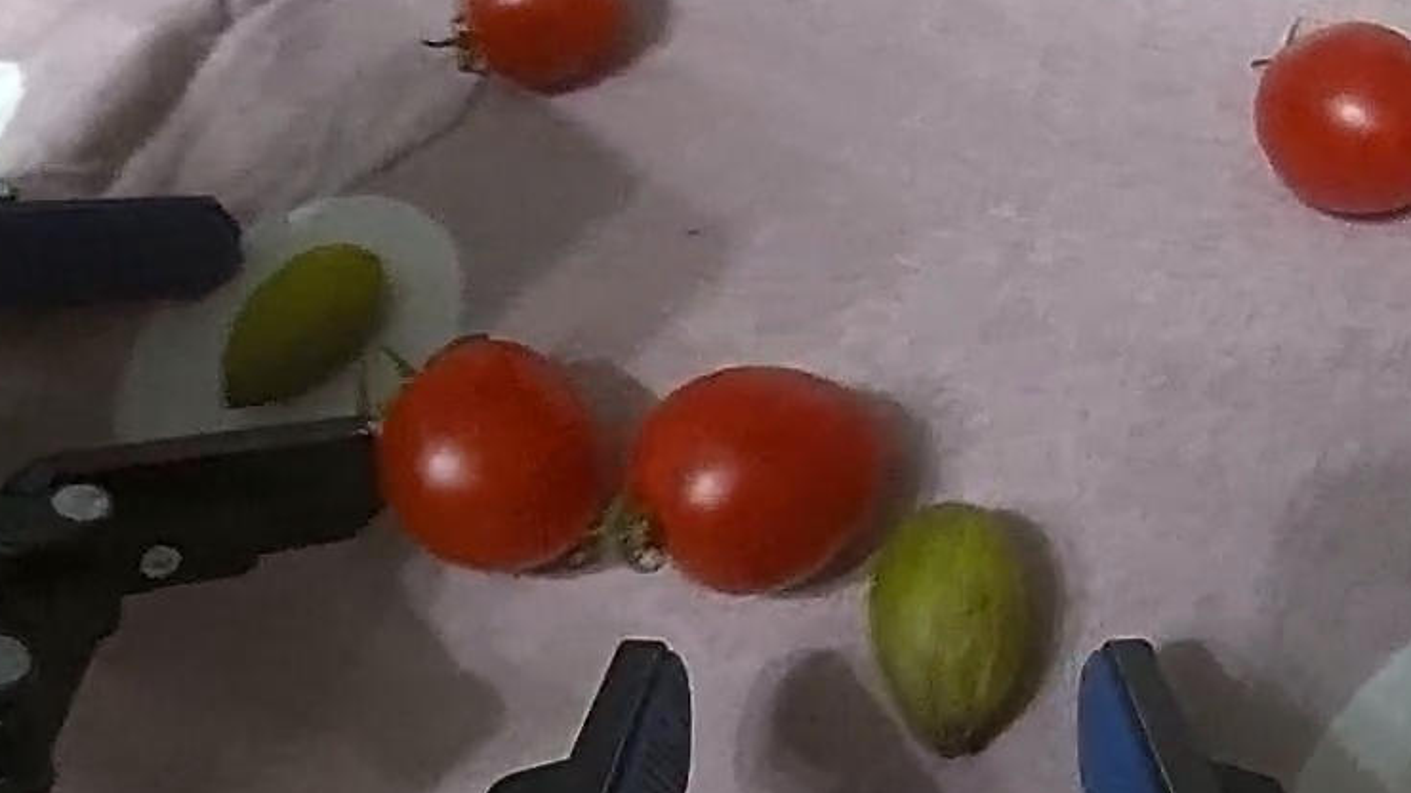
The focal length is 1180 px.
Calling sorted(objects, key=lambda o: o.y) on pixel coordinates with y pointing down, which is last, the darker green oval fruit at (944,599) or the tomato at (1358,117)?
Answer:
The darker green oval fruit
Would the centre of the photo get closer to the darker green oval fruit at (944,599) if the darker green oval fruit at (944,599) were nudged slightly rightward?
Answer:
No
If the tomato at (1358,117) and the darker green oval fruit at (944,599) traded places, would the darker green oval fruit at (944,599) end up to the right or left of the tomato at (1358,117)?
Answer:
Right
